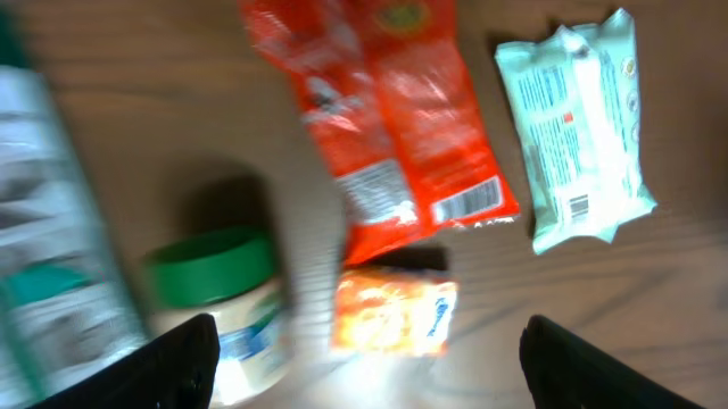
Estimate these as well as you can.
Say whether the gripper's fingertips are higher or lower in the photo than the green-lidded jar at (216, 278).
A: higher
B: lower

B

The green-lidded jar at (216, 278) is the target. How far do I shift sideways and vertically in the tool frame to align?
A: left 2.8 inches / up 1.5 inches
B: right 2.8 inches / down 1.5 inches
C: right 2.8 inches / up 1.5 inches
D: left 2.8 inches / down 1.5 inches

D

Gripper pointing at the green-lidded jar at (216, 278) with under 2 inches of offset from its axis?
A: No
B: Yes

A

